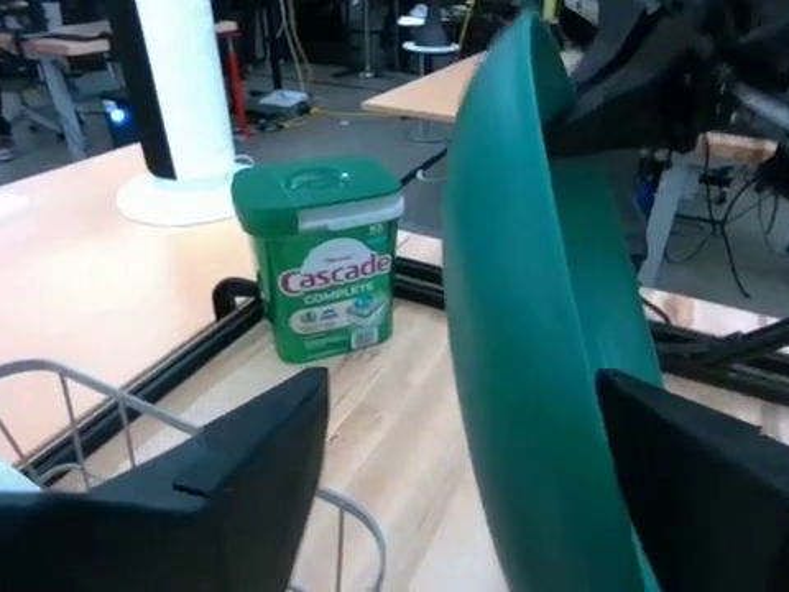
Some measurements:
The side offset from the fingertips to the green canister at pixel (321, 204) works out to ninety-nine millimetres left.
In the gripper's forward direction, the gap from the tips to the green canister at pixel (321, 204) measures four hundred nine millimetres.
